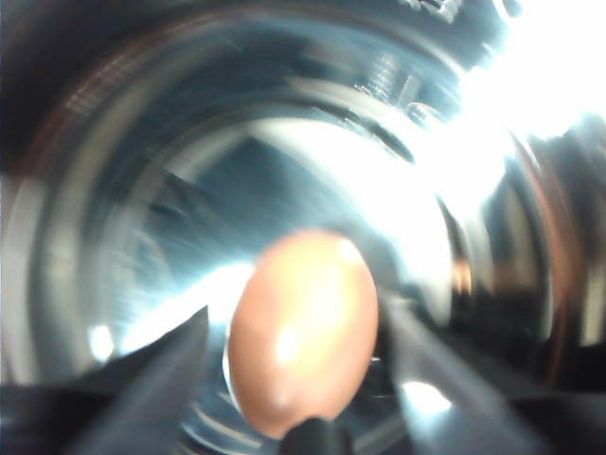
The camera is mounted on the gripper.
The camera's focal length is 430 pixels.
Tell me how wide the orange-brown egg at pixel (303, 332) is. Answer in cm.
4.6 cm
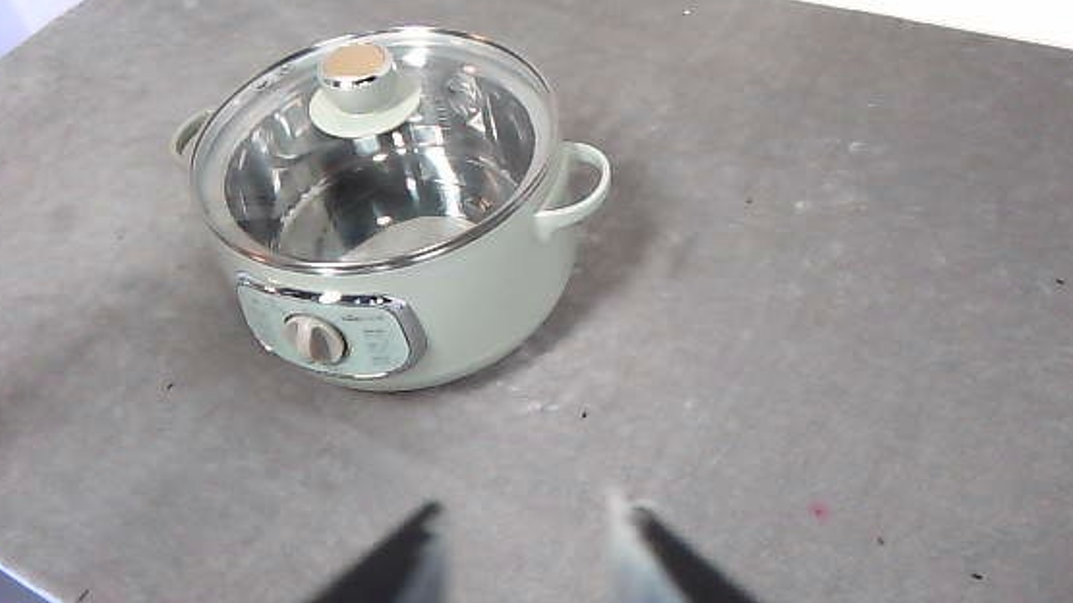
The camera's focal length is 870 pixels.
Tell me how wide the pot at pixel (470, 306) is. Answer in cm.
21.9 cm
